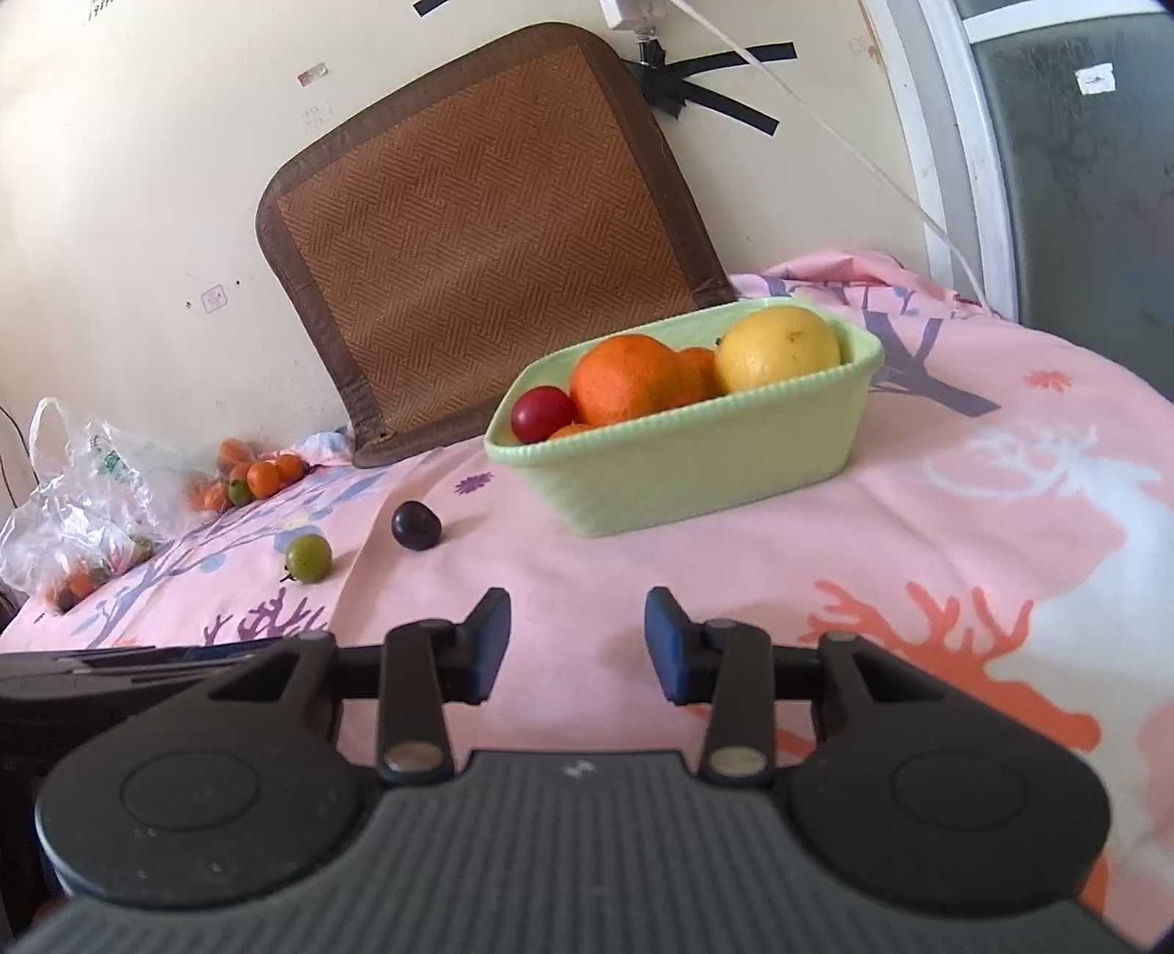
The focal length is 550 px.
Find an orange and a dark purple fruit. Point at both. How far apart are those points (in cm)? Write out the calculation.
Orange: pixel (629, 376), depth ≈ 23.3 cm
Dark purple fruit: pixel (417, 528), depth ≈ 27.1 cm
Difference across the image ≈ 12.5 cm
Depth difference = 27.1 - 23.3 = 3.8 cm
Distance = √(difference across the image² + depth difference²) = √(12.5² + 3.8²) = 13.1 cm
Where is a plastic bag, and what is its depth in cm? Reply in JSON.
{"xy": [119, 521], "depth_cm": 44.2}
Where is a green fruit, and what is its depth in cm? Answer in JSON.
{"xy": [307, 555], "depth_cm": 27.4}
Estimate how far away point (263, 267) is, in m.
0.476
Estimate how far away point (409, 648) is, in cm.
8.6
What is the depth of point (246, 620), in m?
0.261
